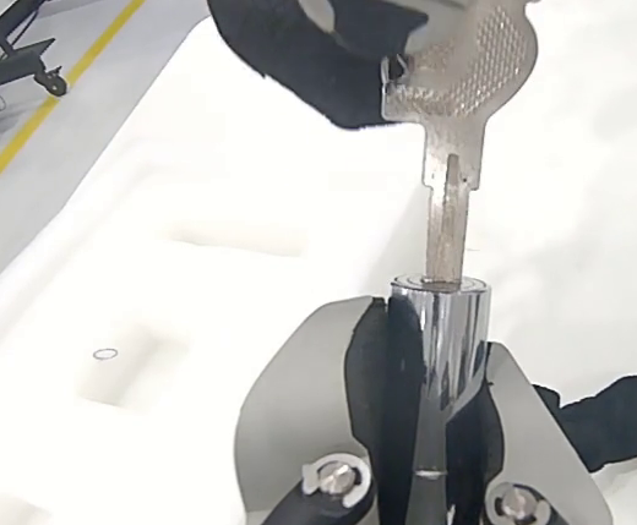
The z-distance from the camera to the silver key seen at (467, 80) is 101 mm.
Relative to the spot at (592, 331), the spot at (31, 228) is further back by 1600 mm.
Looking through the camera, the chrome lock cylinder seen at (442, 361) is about 98 mm away.
